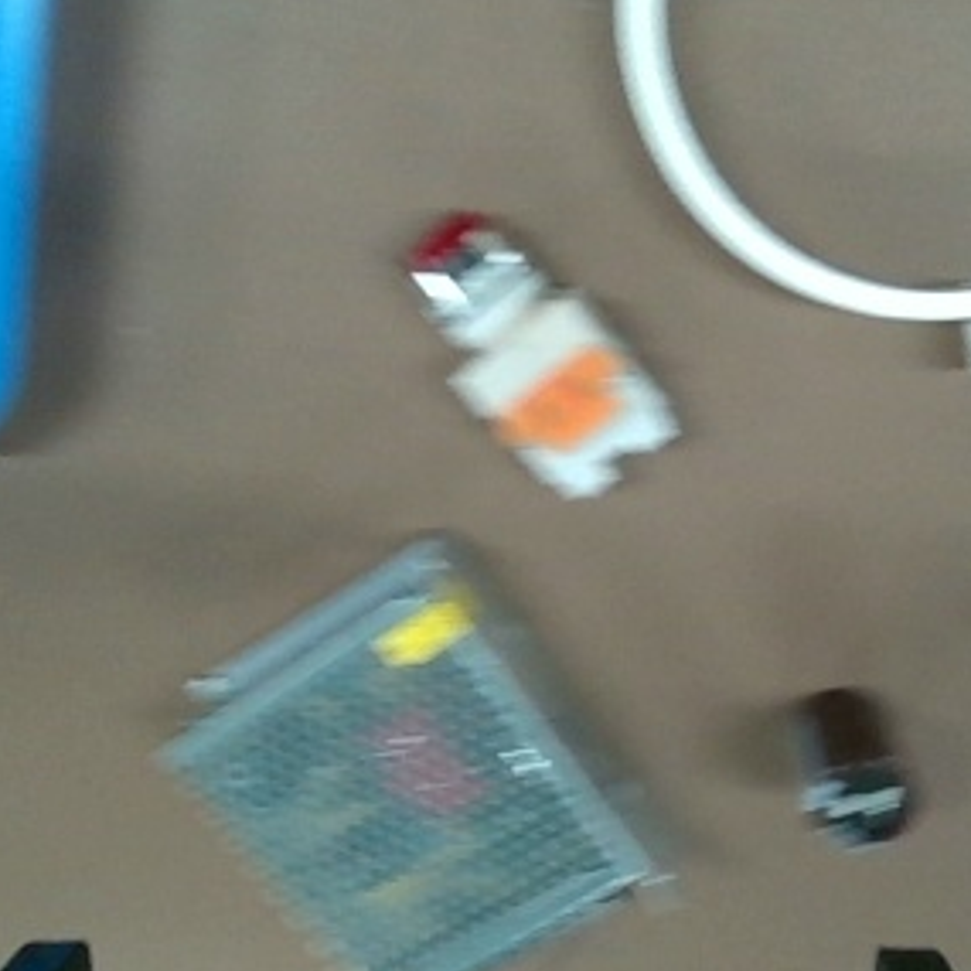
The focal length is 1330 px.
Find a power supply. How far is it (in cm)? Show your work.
Location: (417, 775)
Opposite edges: (288, 628), (520, 953)
Size in the image = √((520 - 288)² + (953 - 628)²) = 399 px
True size ≈ 12.0 cm
Distance = focal length × true size / size in the image = 1330 × 12.0 / 399 = 40.0 cm
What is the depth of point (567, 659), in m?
0.41
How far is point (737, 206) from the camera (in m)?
0.34
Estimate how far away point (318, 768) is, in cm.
38.4
